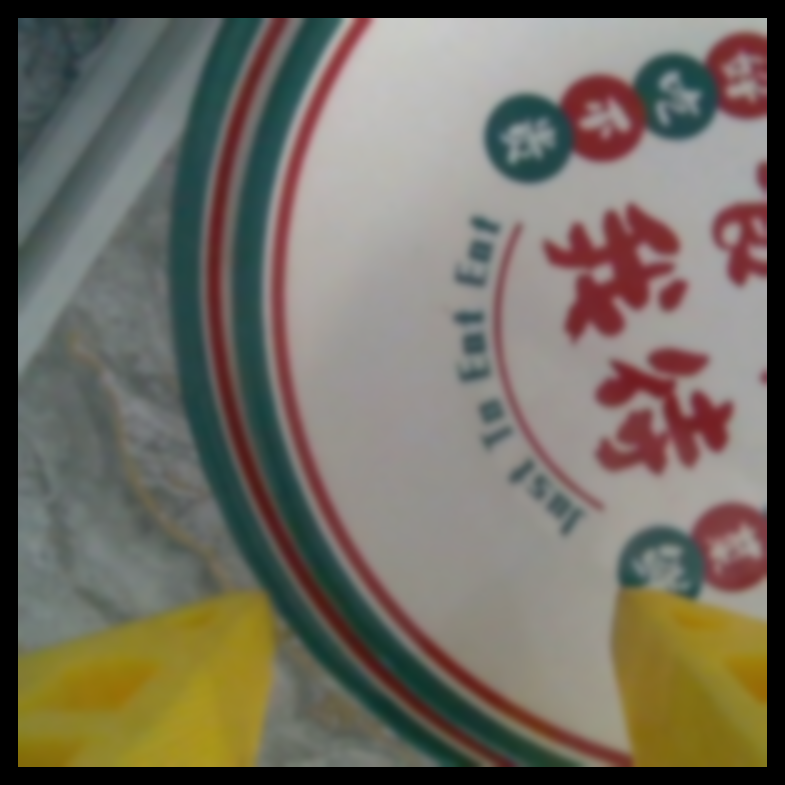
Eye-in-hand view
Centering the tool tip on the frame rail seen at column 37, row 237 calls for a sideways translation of 11 cm left.
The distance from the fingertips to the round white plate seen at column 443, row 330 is 5 cm.
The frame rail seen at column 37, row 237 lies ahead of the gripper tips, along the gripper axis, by 10 cm.
